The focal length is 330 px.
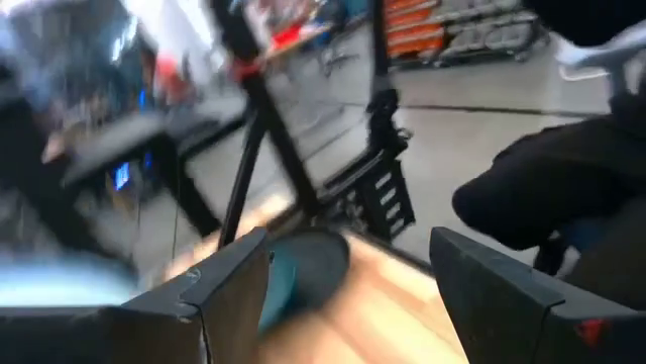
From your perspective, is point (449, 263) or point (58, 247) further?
point (58, 247)

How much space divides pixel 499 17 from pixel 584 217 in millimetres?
3202

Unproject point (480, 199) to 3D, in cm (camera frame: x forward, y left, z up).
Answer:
(59.3, -28.2, -2.6)

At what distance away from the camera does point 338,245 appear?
0.539 metres

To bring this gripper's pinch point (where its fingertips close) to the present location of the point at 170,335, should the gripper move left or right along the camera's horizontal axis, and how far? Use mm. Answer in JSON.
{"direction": "left", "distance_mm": 32}

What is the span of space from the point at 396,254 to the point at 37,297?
0.428 m

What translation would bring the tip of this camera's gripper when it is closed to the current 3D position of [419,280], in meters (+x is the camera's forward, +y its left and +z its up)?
(0.335, -0.117, -0.110)

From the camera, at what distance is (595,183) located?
0.477 meters

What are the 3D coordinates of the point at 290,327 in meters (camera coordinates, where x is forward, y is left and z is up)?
(0.459, 0.050, -0.199)

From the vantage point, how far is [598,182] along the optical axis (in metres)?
0.474

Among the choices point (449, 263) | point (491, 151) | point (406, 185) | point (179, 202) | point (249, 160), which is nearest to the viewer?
point (449, 263)

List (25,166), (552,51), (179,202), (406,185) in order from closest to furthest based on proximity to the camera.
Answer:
(25,166) → (406,185) → (179,202) → (552,51)

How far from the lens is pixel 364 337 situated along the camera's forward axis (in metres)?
0.403

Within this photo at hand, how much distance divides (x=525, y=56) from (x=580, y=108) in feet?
3.978

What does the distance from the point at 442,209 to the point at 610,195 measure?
124.9 cm

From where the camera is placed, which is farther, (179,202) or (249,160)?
(179,202)

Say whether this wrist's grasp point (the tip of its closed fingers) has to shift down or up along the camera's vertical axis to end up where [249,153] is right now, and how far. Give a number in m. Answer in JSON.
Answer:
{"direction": "up", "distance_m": 0.072}

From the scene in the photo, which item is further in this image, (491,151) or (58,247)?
(491,151)

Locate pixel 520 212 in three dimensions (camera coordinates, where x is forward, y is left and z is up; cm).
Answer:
(54.6, -32.7, -4.6)

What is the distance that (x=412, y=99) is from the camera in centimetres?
304.6

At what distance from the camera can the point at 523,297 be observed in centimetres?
6.5

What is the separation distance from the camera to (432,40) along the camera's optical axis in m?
3.243

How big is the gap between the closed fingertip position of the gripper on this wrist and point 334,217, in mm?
532

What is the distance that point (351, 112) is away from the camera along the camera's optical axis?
3.521 m

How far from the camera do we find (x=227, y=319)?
68 millimetres

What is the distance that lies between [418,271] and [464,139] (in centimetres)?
193.8

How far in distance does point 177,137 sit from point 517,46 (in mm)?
2951
